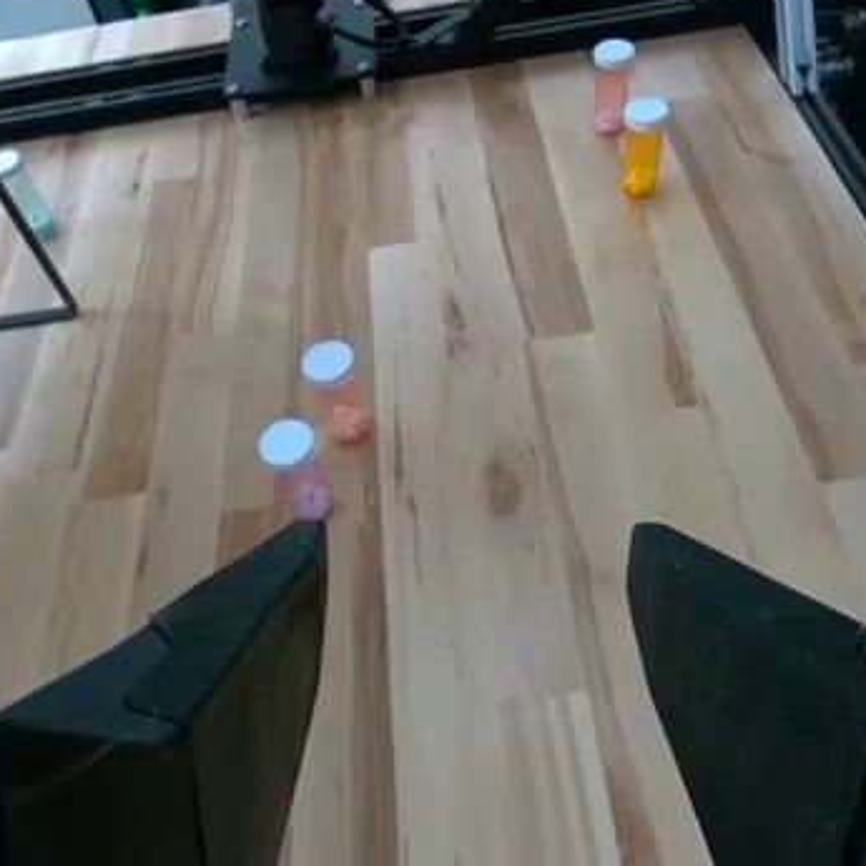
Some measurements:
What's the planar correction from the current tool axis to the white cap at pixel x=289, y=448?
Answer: Shift 7.2 centimeters to the left and 8.6 centimeters down.
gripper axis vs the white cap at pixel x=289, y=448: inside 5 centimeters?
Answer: No
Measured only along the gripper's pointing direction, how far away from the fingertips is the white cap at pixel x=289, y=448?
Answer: It's 25.7 centimeters.
